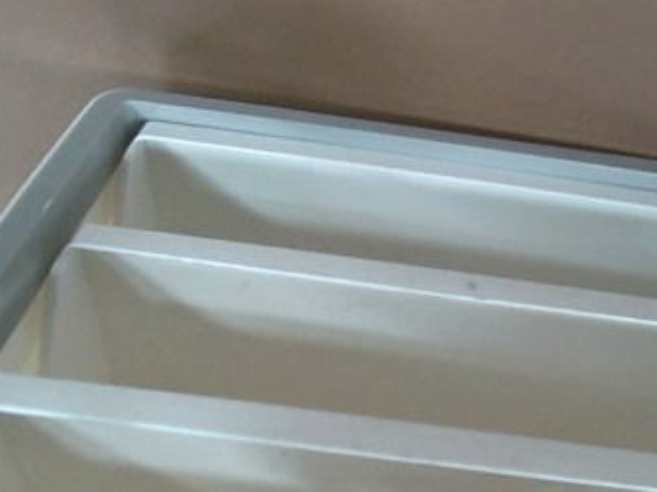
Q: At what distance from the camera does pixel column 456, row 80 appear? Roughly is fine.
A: Around 30 cm.
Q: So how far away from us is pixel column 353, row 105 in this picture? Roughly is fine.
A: Around 31 cm.
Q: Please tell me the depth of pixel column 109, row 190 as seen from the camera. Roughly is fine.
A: Around 29 cm.
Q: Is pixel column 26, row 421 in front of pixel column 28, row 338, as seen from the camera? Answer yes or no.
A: Yes.
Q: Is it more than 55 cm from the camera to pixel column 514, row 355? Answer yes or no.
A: No.
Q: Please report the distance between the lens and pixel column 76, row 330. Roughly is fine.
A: Around 25 cm.
